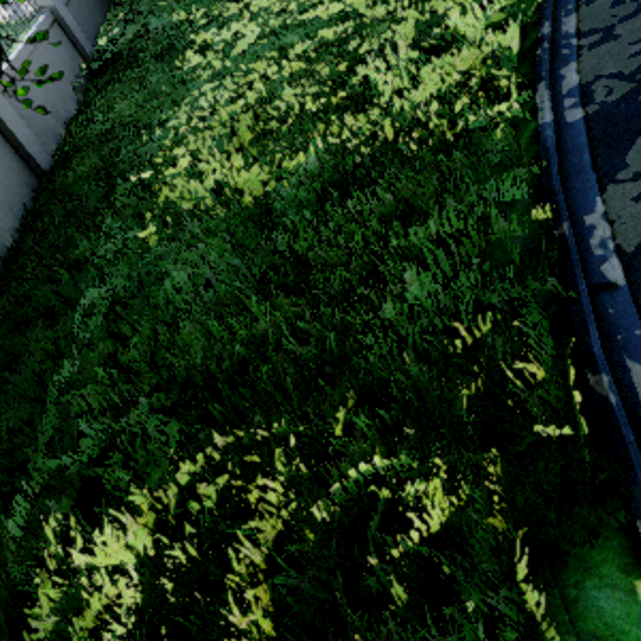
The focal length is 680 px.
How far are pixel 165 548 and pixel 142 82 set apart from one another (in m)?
7.40

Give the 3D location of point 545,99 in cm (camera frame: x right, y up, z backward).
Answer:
(171, 170, -500)

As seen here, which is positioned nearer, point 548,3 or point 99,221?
point 548,3

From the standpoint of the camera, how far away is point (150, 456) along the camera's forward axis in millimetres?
4066

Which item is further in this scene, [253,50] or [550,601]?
[253,50]

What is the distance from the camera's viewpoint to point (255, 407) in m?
4.10

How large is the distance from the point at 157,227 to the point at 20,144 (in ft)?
10.6

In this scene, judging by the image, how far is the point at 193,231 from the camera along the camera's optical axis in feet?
18.7

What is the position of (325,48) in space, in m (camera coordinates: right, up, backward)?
(0.06, 3.12, -7.33)

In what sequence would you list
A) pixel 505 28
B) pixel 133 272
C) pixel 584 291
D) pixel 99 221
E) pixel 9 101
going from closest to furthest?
pixel 584 291
pixel 133 272
pixel 505 28
pixel 99 221
pixel 9 101

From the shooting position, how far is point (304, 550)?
3.24 metres

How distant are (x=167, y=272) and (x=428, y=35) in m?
3.51

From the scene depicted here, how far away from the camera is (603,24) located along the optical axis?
17.8 feet

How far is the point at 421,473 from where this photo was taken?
337 centimetres

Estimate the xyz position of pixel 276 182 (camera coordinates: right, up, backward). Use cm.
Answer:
(-37, 118, -558)

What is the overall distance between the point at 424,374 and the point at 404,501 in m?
0.64

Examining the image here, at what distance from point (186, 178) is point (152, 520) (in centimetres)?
360

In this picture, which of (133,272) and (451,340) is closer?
(451,340)

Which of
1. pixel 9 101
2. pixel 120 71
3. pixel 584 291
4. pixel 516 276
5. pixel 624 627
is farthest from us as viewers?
pixel 120 71

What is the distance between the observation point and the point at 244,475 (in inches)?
145

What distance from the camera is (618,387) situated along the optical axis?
3354mm

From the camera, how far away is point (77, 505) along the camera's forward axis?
4443 millimetres

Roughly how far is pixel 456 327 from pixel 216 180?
11.2ft
